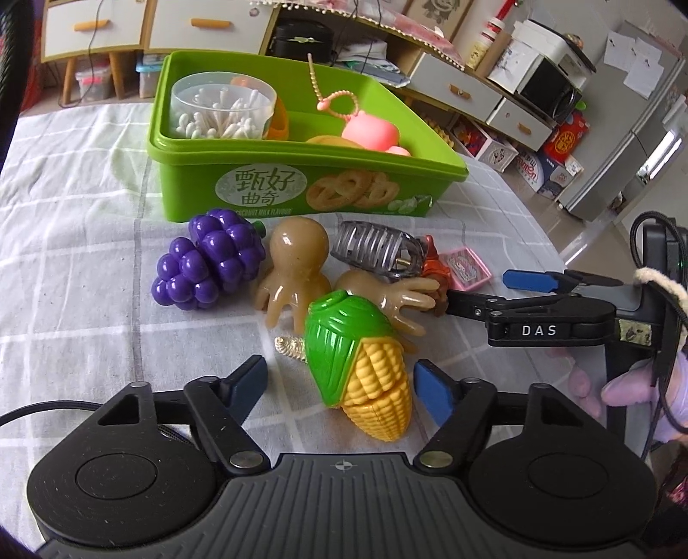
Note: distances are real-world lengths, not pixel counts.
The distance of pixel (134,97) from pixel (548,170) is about 205 centimeters.
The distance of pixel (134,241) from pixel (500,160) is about 172 centimeters.
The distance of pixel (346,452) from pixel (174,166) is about 18 centimeters.
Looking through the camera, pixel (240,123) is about 17 centimeters away.
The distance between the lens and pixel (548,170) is 151 centimeters.
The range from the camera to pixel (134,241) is 17 centimeters.
